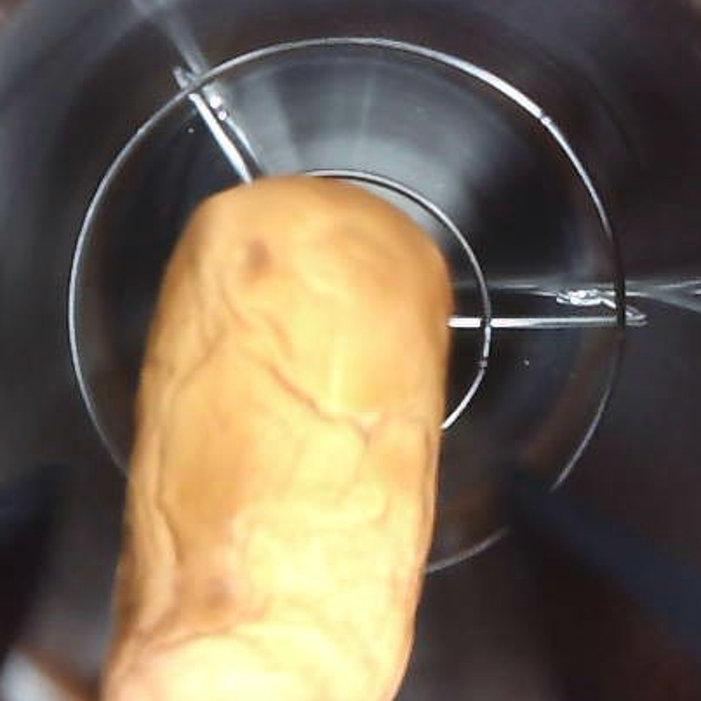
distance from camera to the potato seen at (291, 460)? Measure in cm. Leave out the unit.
10.7

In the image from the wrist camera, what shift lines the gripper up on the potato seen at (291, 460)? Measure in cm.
right: 0.1, up: 1.3

